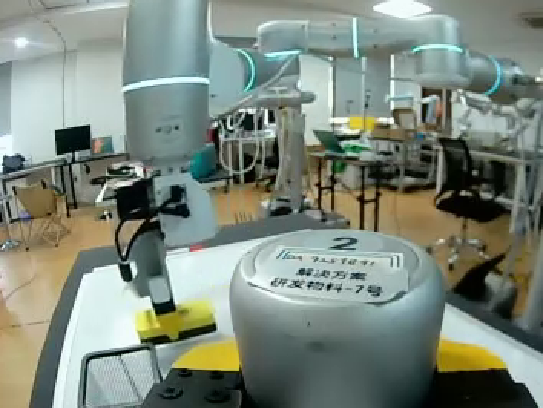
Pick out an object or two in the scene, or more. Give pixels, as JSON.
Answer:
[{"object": "probe", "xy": [336, 329]}]

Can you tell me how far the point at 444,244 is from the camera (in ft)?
7.699

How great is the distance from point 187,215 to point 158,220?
0.111 feet

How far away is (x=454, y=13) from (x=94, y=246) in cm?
519.2

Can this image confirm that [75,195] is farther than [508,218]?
Yes

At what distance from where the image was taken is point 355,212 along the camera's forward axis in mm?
3412

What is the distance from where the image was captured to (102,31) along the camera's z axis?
3.737 m

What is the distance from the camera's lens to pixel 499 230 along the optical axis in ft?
8.443

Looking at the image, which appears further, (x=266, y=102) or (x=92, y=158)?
(x=92, y=158)

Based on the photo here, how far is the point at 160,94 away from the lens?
0.963ft

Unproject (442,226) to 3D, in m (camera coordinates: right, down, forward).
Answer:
(1.659, 0.225, 2.858)

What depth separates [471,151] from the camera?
8.601 ft

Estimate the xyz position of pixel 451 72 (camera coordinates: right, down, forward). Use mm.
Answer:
(403, -311, 623)

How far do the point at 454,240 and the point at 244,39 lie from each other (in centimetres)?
460.8

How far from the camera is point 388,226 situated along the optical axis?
3.007 meters

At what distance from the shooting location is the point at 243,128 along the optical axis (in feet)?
16.035

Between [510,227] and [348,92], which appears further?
[348,92]

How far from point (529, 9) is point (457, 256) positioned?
3.352 metres
